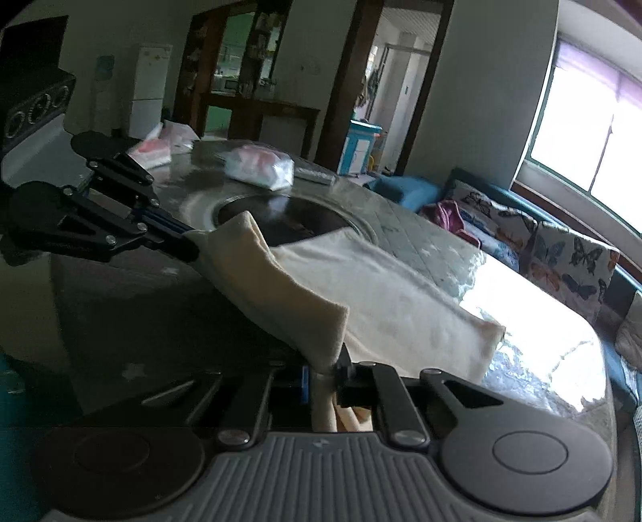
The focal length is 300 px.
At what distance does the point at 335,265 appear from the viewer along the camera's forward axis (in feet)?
1.232

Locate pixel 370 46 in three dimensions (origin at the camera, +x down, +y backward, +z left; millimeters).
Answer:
(-2112, -2069, -450)

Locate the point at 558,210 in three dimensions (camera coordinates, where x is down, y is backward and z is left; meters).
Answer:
(-0.514, -1.653, -1.773)

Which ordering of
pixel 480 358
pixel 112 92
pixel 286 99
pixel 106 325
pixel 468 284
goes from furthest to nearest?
1. pixel 112 92
2. pixel 286 99
3. pixel 468 284
4. pixel 480 358
5. pixel 106 325

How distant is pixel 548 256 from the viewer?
1393 millimetres

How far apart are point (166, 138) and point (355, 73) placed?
2246mm

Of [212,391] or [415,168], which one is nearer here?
[212,391]

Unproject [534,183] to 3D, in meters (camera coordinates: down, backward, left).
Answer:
(-0.807, -1.949, -1.808)

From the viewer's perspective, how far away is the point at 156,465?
4.1 cm

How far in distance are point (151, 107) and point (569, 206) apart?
5.150 m

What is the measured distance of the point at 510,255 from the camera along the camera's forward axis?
57.18 inches

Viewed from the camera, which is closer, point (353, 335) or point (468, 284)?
point (353, 335)

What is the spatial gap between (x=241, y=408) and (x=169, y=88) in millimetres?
5409

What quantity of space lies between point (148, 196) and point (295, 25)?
3.179 metres

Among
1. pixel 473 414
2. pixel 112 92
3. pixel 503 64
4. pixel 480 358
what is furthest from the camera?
pixel 112 92

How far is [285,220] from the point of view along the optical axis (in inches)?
18.73

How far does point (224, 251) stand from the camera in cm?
18.5

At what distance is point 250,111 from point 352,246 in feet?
7.394

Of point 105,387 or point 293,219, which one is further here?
point 293,219

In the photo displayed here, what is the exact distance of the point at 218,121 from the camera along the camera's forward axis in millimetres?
3822

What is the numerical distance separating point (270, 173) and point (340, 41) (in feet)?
7.896

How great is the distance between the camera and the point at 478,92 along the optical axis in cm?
154.5

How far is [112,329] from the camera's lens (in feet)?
0.689
